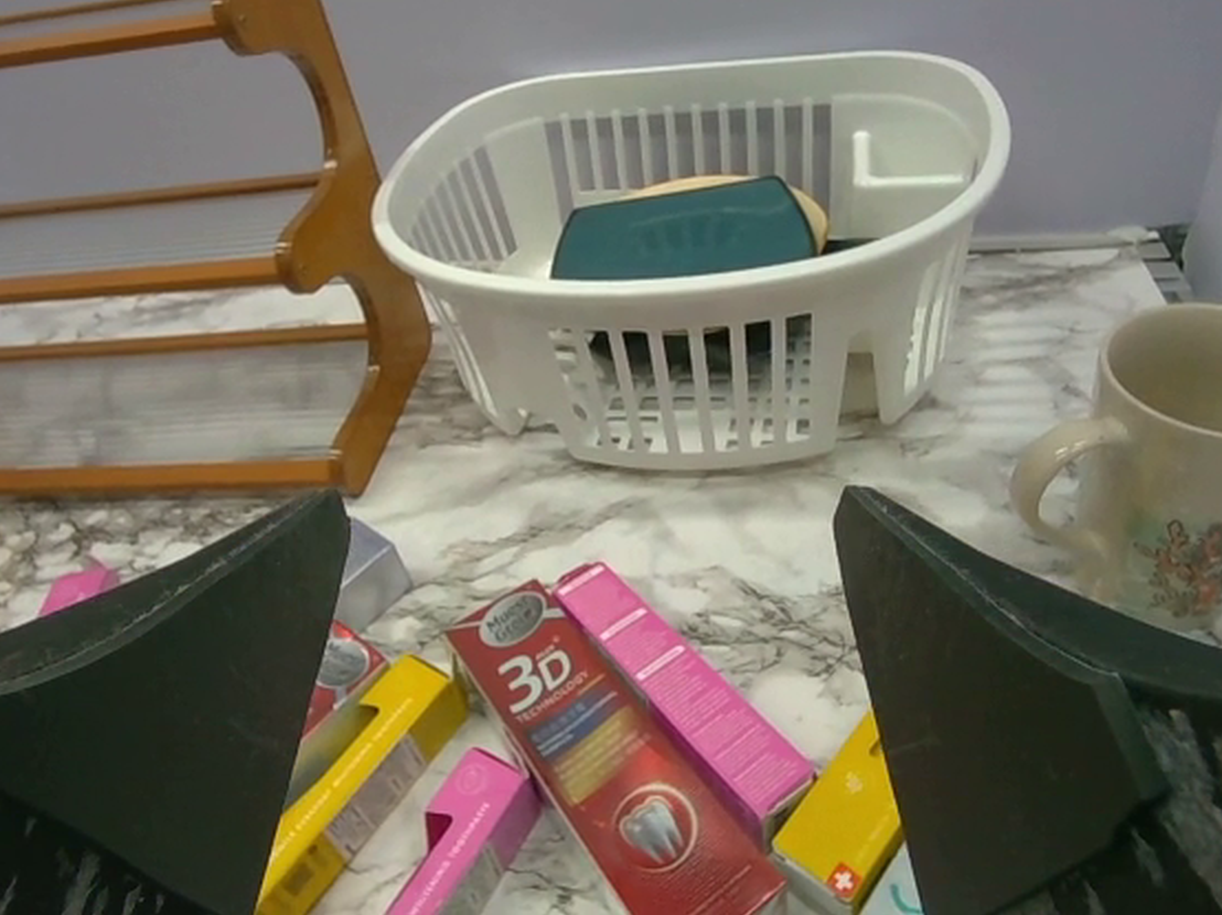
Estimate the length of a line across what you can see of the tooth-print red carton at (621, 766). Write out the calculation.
Actual span ~ 5.3 cm
Edges: (563, 813), (663, 734)
Span in the image = sqrt((663 - 563)**2 + (813 - 734)**2) = 127 px
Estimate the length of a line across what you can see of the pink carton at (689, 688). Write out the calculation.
Actual span ~ 3.4 cm
Edges: (660, 718), (711, 667)
Span in the image = sqrt((711 - 660)**2 + (718 - 667)**2) = 72 px
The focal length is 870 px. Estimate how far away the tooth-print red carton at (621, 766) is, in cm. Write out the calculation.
Depth = focal length * actual span / span in the image = 870 * 5.3 / 127 = 36.3 cm
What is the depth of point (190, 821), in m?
0.096
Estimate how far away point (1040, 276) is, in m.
0.670
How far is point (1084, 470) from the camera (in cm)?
40.5
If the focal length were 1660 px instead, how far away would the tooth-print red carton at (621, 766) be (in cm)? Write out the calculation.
Depth = focal length * actual span / span in the image = 1660 * 5.3 / 127 = 69.3 cm
